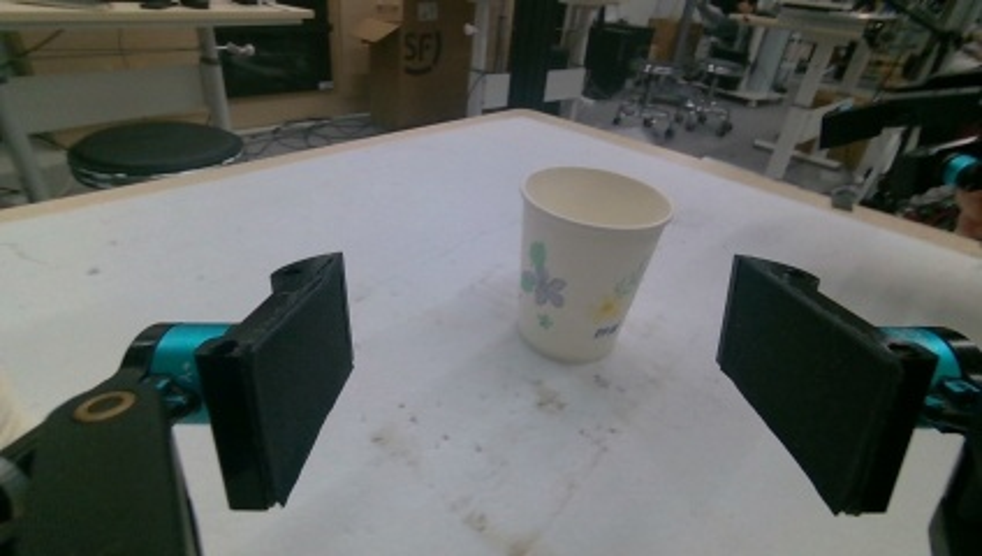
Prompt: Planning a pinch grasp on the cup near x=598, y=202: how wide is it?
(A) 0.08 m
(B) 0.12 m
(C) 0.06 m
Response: (C)

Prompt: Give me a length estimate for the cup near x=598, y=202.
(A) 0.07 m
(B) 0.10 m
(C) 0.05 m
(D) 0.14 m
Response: (B)

